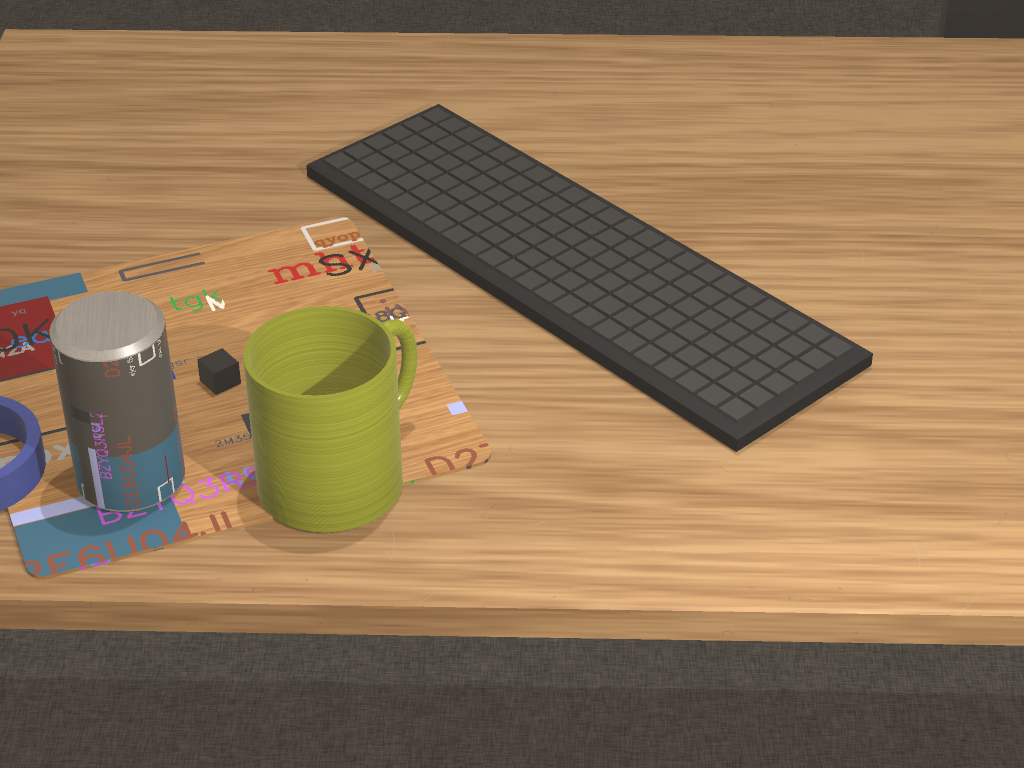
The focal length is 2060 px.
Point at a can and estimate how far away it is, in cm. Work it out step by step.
Position in the image: (118, 400)
Edges: (102, 292), (133, 510)
Apparent span = sqrt((133 - 102)^2 + (510 - 292)^2) = 220 px
Actual span: about 13.2 cm
Distance = focal length * actual span / apparent span = 2060 * 13.2 / 220 = 123.6 cm
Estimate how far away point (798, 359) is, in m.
1.339
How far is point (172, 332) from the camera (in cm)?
138.4
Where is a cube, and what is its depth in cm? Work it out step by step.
Position in the image: (219, 371)
Edges: (210, 353), (227, 389)
Apparent span = sqrt((227 - 210)^2 + (389 - 353)^2) = 40 px
Actual span: about 2.6 cm
Distance = focal length * actual span / apparent span = 2060 * 2.6 / 40 = 133.9 cm
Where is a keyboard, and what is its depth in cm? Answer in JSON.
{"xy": [594, 275], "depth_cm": 140.9}
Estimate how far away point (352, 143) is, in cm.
155.1
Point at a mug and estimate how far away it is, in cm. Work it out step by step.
Position in the image: (330, 436)
Edges: (330, 306), (330, 531)
Apparent span = 531 - 306 = 225 px
Actual span: about 13.4 cm
Distance = focal length * actual span / apparent span = 2060 * 13.4 / 225 = 122.7 cm
